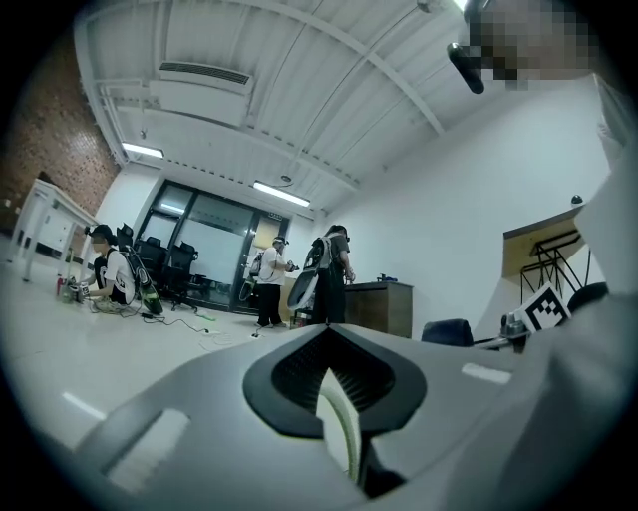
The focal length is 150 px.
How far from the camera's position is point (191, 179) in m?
2.701

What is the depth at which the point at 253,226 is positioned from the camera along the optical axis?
3.460 meters

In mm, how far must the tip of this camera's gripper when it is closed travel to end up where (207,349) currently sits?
1301

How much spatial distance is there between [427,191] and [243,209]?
377.7 cm

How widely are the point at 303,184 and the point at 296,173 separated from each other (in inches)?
12.67

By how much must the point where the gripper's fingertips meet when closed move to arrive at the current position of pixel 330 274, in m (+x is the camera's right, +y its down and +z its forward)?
(0.069, 0.156, 1.331)

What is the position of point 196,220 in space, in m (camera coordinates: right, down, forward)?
(-2.852, -0.757, 2.797)

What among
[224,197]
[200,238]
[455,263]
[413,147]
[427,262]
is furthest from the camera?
[224,197]

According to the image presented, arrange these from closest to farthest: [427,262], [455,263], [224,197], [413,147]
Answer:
[455,263], [427,262], [413,147], [224,197]

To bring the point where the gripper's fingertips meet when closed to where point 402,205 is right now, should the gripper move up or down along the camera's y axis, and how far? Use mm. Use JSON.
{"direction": "up", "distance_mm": 727}

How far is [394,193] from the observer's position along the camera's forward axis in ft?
6.802

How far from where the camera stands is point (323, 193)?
129.37 inches

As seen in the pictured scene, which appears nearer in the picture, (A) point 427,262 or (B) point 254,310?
(A) point 427,262

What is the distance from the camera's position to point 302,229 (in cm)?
385.9

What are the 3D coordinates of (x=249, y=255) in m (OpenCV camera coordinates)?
(-1.674, 0.038, 3.261)

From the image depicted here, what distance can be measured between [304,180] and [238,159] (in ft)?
4.625

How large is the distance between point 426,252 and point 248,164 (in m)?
3.381

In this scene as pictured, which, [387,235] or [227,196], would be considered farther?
[227,196]

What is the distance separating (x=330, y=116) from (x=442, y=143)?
63.18 inches

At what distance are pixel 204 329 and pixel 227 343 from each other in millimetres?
395

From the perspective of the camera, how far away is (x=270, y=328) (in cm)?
201.7

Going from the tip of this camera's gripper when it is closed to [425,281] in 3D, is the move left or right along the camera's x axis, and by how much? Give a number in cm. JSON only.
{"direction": "right", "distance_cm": 108.8}

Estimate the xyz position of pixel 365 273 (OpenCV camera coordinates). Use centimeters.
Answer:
(64.7, 31.1, 220.9)

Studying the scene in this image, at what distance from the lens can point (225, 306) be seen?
8.880 feet

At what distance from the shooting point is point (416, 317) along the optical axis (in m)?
1.381

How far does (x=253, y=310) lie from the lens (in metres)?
3.001

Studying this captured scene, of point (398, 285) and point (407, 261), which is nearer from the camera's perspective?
point (398, 285)
